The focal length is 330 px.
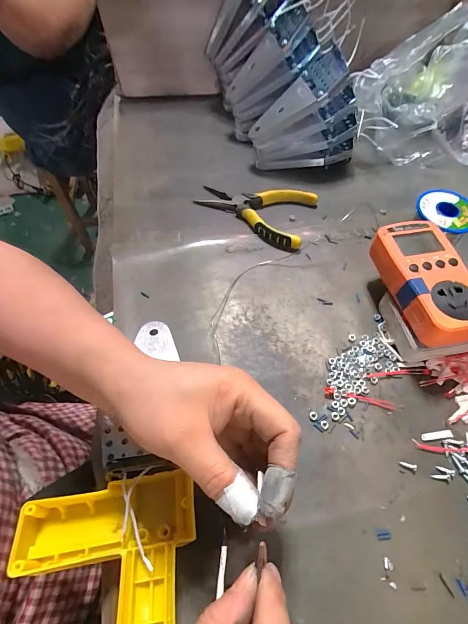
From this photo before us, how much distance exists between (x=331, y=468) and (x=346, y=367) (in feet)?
0.303

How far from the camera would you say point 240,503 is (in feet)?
0.509

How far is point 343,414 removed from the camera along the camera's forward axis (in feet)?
0.907

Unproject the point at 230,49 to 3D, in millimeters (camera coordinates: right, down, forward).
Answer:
(2, -376, 506)

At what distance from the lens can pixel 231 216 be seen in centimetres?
42.8

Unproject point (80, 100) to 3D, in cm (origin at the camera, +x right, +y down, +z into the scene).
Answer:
(-28.1, -39.1, 68.0)

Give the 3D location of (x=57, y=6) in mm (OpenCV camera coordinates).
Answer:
(-335, -589, 724)

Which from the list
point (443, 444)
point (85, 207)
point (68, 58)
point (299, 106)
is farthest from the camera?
point (85, 207)

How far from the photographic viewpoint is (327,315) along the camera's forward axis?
34.1 cm

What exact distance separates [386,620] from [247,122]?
0.571 metres

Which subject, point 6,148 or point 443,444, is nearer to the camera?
point 443,444

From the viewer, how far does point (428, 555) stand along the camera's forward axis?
216 millimetres

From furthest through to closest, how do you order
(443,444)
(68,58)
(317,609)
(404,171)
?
(68,58) > (404,171) > (443,444) > (317,609)

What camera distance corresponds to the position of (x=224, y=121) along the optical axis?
567mm

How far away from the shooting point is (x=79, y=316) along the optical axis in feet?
0.771

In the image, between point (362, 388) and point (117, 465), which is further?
point (362, 388)

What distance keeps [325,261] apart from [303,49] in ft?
0.942

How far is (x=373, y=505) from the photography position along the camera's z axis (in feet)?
0.778

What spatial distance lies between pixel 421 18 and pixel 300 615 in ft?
2.646

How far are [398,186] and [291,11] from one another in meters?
0.254

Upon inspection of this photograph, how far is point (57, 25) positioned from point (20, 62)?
0.121m

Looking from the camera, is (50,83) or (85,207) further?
(85,207)

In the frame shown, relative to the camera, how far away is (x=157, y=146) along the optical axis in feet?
1.699
